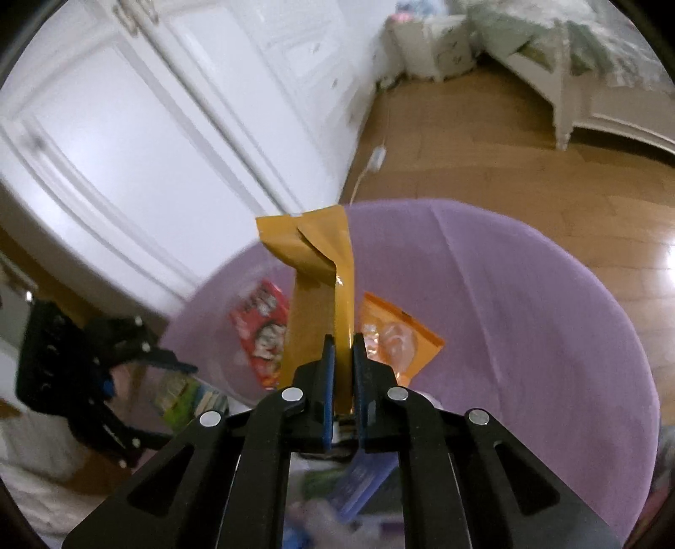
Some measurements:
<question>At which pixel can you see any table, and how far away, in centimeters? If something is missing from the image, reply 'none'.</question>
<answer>(527, 304), 15.2 cm</answer>
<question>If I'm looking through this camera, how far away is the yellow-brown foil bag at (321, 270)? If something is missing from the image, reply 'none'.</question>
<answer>approximately 13.9 cm</answer>
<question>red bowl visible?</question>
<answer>no</answer>
